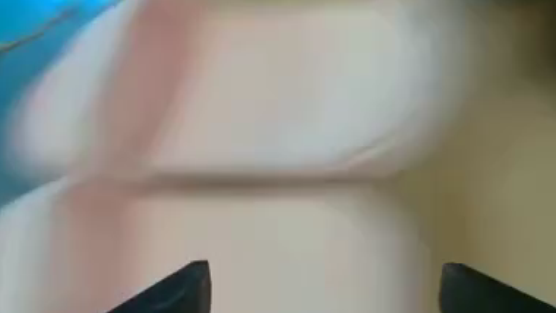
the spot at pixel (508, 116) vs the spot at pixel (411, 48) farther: spot at pixel (411, 48)
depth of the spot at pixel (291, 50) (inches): 13.3
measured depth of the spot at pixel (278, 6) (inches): 13.6
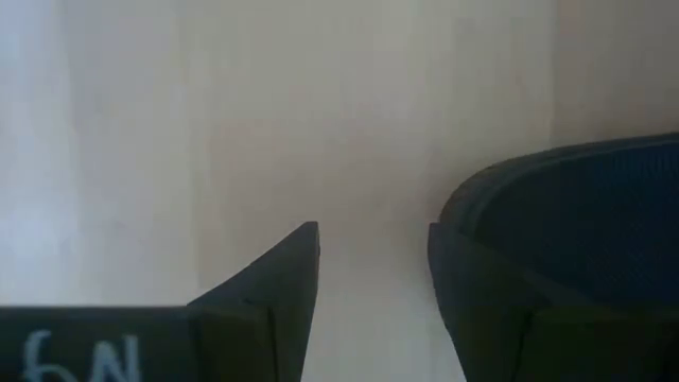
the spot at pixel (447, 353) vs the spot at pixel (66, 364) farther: spot at pixel (447, 353)
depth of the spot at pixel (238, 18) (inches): 5.3
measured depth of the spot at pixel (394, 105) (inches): 5.2
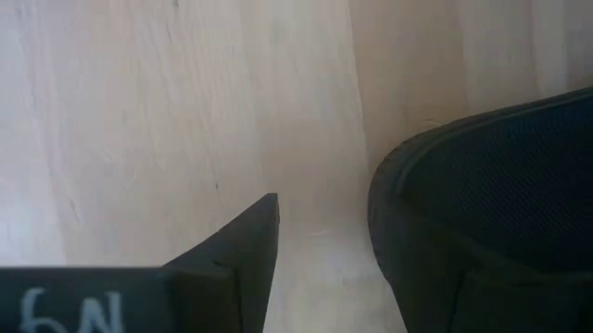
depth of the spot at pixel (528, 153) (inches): 4.9
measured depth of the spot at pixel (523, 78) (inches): 5.5
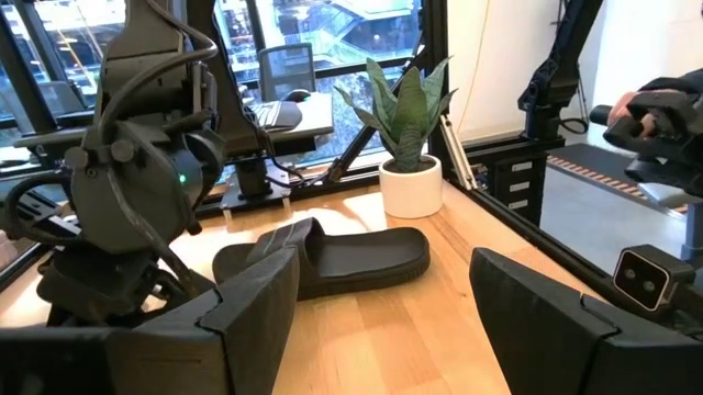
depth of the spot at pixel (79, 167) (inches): 8.2
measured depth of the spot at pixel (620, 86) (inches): 110.3
